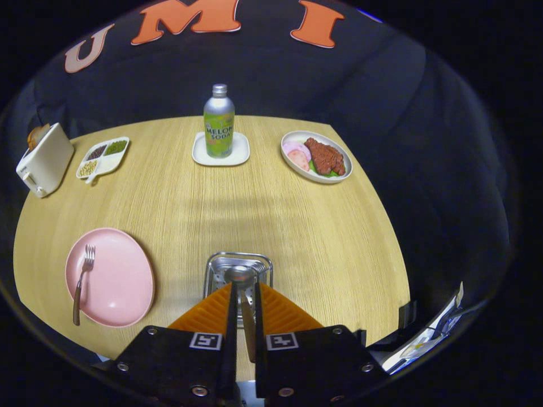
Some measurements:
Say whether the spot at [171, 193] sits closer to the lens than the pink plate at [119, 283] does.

no

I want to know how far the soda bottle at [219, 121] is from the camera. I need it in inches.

12.5 in

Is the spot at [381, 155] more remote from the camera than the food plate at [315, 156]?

yes

